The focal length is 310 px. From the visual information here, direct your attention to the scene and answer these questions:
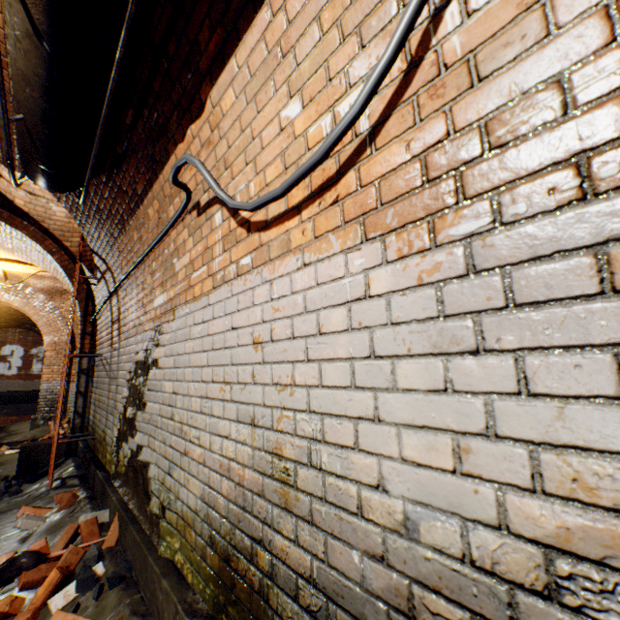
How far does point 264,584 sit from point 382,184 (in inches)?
61.5

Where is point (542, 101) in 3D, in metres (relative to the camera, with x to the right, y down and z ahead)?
(0.49, -0.44, 0.66)

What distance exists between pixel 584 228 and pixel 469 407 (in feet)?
1.41

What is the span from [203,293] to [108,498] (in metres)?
2.67

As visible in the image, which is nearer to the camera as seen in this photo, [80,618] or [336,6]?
[336,6]

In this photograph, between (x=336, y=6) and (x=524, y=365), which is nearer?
(x=524, y=365)

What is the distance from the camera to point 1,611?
2.13 m

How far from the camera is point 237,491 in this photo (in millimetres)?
1464

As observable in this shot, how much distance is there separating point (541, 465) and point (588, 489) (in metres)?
0.07

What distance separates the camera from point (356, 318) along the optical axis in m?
1.00

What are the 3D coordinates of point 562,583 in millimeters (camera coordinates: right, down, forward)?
(463, 502, 568)

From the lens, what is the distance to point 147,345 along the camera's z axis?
2820mm

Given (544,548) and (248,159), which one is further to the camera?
(248,159)

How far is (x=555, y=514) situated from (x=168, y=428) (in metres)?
2.35

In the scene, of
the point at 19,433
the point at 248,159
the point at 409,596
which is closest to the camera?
the point at 409,596

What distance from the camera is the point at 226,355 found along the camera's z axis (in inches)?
66.6

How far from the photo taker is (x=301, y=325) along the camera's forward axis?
121cm

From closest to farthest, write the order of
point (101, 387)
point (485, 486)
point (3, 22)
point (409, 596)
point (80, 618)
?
point (485, 486) < point (409, 596) < point (80, 618) < point (3, 22) < point (101, 387)

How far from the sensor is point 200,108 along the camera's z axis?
191 centimetres

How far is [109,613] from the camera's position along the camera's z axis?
191 centimetres

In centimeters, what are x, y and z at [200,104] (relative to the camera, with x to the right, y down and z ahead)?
(-67, -126, 190)

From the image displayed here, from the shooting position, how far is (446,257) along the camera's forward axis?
2.60ft

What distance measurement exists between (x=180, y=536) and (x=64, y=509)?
269 cm
